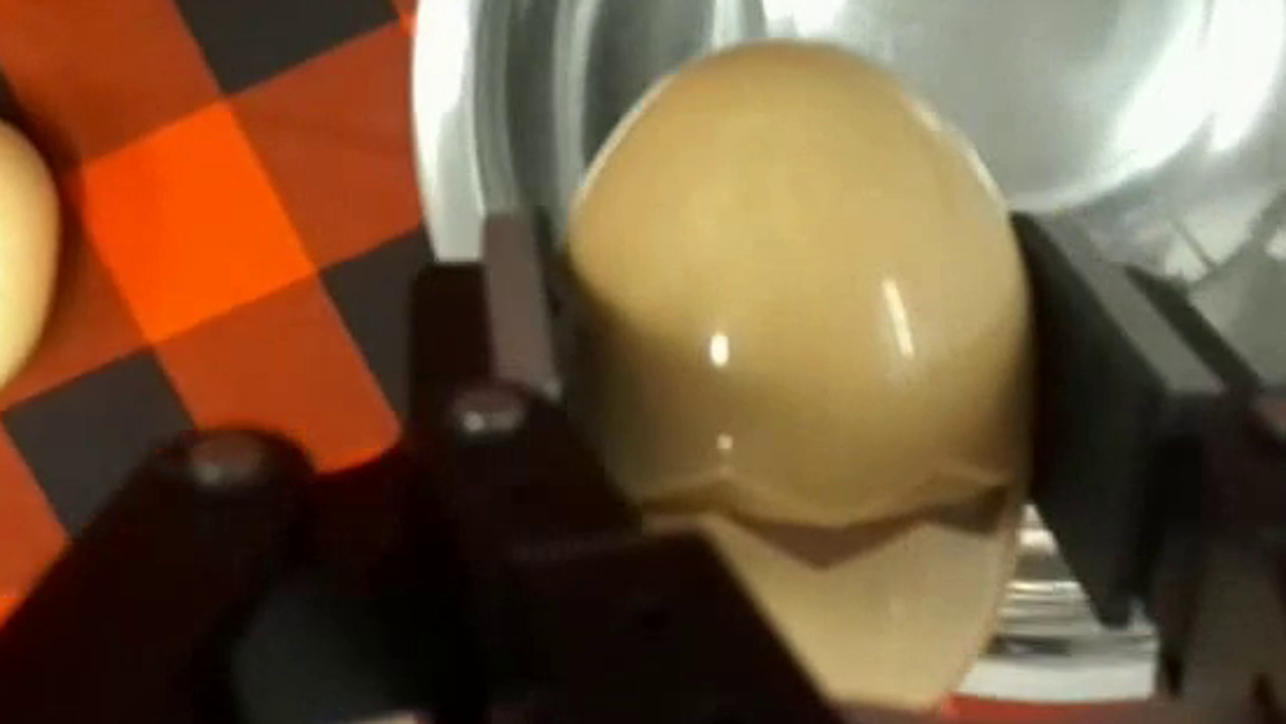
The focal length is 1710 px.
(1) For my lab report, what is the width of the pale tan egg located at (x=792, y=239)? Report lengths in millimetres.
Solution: 40 millimetres.
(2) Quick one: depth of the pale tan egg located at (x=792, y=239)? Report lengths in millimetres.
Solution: 149 millimetres.
